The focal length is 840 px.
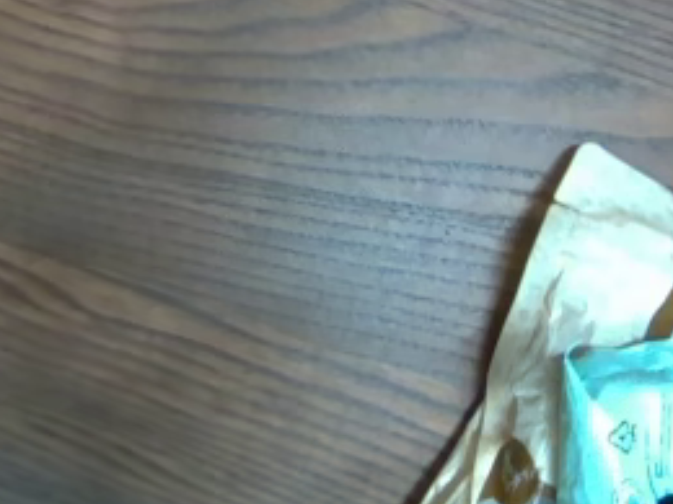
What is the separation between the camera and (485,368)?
299mm

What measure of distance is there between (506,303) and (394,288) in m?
0.038

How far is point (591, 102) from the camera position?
302mm

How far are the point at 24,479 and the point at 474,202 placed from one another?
182 millimetres

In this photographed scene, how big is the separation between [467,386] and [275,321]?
69 mm

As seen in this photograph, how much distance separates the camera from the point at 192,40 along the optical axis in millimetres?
285

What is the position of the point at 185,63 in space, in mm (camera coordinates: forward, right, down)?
(285, -53, -65)

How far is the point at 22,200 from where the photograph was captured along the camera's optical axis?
278 mm

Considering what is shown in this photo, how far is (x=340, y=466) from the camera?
29.2cm

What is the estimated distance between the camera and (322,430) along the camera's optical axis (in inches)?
11.48

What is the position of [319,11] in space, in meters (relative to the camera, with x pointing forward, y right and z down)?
(0.291, -0.007, -0.083)

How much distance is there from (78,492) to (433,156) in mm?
168

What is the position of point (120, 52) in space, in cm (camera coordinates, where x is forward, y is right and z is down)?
(28.2, -7.5, -6.9)

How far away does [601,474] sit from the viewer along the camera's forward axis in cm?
24.5

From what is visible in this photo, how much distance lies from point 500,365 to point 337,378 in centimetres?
5.4

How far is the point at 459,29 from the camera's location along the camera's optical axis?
297mm

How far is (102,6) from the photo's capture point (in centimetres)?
28.1

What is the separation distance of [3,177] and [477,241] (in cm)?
16.5
